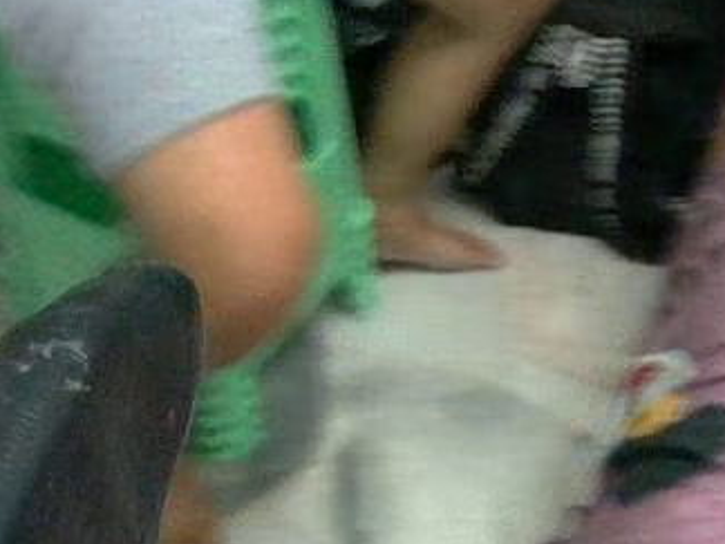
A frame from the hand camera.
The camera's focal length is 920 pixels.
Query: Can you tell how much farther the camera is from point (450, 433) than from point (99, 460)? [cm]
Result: 96.2
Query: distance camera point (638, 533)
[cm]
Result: 48.2
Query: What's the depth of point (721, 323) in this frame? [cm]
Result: 59.7
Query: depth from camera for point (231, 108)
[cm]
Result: 62.5
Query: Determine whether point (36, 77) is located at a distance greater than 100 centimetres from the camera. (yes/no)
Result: no
